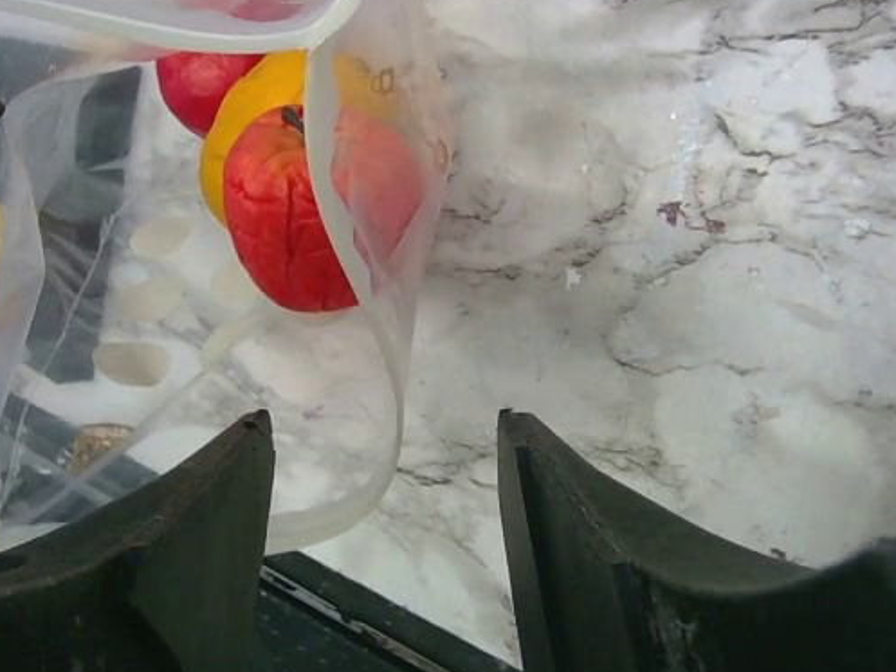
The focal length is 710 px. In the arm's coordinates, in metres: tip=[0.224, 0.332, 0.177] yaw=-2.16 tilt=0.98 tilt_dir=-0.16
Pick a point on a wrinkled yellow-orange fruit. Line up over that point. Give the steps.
Wrinkled yellow-orange fruit: at (273, 87)
Spot straight below the gripper: (614, 380)
Offset right in the picture ~ -0.086 m
Offset up in the picture ~ 0.106 m
Picture right, in the arm's axes = (cos(yaw), sin(yaw)) = (cos(-2.16), sin(-2.16)) = (-0.556, -0.831)
Picture up, in the arm's axes = (-sin(yaw), cos(yaw)) = (0.831, -0.556)
Move = offset right * picture right + offset up * picture up = -0.086 * (-0.556, -0.831) + 0.106 * (0.831, -0.556) = (0.136, 0.013) m
Target = tip + move = (0.224, 0.332) + (0.136, 0.013) = (0.360, 0.345) m
Distance to move = sqrt(0.136**2 + 0.013**2) = 0.137 m
Lined up to begin with (within 0.02 m)? 0.137 >= 0.02, so no
